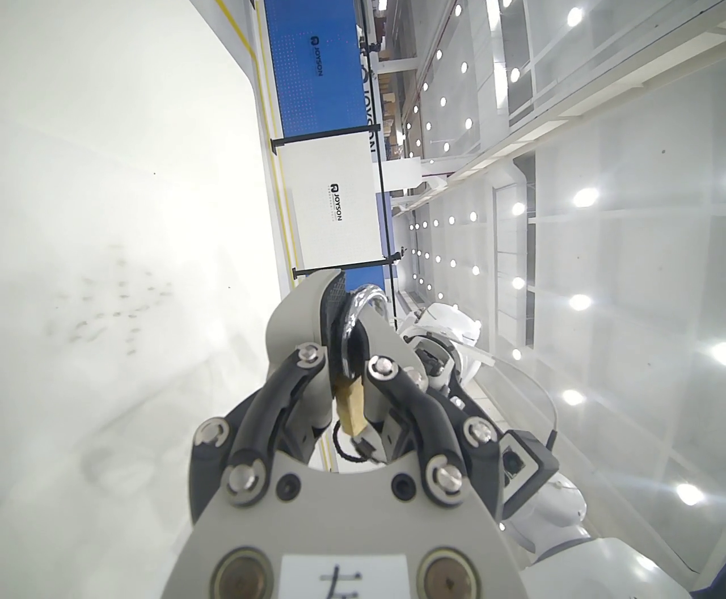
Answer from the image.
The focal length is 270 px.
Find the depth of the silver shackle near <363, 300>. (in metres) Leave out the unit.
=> 0.13
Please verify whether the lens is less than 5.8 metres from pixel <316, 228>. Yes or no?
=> Yes
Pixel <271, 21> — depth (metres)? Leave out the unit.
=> 2.56
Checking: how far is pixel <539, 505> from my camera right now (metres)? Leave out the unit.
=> 0.43
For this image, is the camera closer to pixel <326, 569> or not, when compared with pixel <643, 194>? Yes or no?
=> Yes
